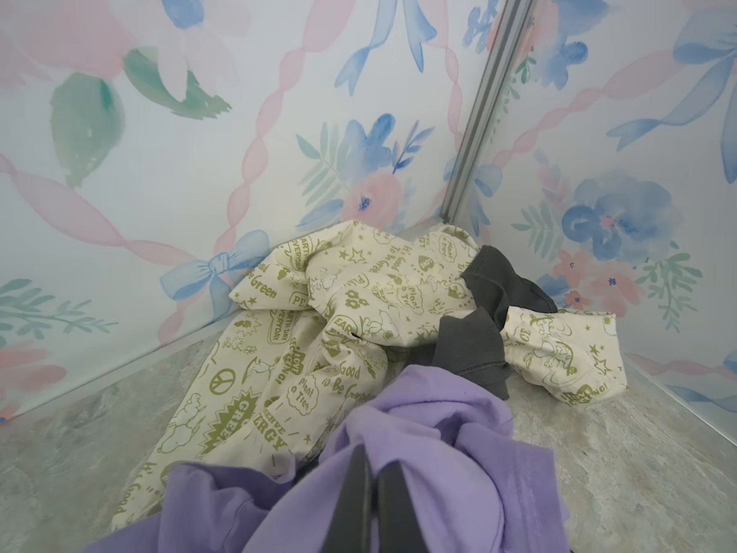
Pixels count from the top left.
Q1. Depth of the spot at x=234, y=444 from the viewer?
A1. 30.4 centimetres

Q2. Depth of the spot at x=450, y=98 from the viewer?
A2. 53.9 centimetres

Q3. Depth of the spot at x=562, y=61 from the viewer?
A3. 48.3 centimetres

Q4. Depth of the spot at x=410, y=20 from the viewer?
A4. 40.3 centimetres

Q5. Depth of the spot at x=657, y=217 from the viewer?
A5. 45.8 centimetres

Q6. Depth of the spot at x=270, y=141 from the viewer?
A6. 37.4 centimetres

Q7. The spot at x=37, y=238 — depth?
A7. 28.2 centimetres

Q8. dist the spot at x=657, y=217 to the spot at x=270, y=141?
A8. 55.9 centimetres

